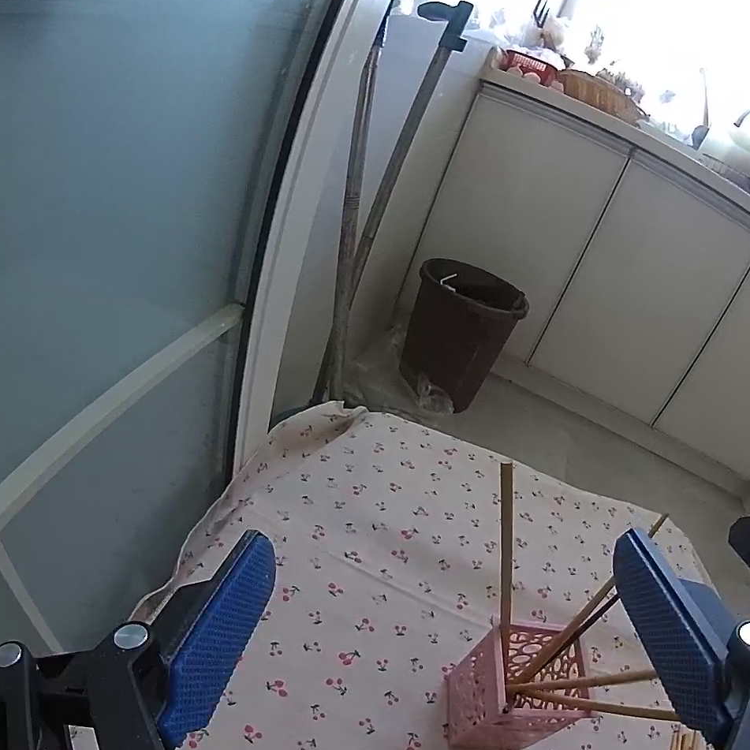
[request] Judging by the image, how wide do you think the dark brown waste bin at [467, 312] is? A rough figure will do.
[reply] roughly 211 millimetres
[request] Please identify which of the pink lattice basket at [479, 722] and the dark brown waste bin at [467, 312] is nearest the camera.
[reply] the pink lattice basket
